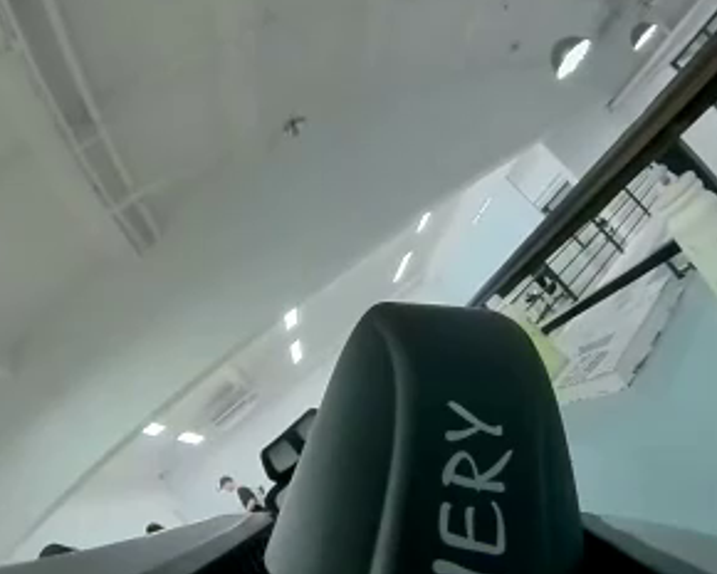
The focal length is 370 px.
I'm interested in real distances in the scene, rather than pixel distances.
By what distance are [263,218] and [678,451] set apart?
369.8cm

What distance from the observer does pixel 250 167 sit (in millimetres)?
3613

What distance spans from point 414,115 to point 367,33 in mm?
1148

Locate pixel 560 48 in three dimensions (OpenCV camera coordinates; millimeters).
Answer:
(2004, -2587, 3285)

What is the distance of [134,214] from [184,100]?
1.024m

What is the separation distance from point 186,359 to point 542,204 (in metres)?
5.769

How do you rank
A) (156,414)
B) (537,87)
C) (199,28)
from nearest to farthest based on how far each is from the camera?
1. (199,28)
2. (156,414)
3. (537,87)

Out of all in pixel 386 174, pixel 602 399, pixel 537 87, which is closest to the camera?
pixel 602 399

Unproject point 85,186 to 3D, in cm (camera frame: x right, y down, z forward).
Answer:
(-204.1, -77.4, 254.1)

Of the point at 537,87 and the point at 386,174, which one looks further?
the point at 537,87

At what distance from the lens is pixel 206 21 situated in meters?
2.398

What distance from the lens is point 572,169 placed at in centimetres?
521.1

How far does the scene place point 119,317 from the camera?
3.169 metres

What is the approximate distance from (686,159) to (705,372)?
466 millimetres

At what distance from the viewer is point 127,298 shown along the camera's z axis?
3.205m

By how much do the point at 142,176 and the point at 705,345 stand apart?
3.523m

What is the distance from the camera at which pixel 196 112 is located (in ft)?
9.500

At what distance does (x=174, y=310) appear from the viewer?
333.9 centimetres

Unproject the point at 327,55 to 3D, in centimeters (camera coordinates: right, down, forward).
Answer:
(-33.0, -212.2, 324.0)

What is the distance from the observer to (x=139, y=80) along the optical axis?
7.815 ft

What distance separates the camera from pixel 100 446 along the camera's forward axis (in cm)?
296.0

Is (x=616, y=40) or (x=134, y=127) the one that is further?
(x=616, y=40)

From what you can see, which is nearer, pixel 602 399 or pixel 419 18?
pixel 602 399
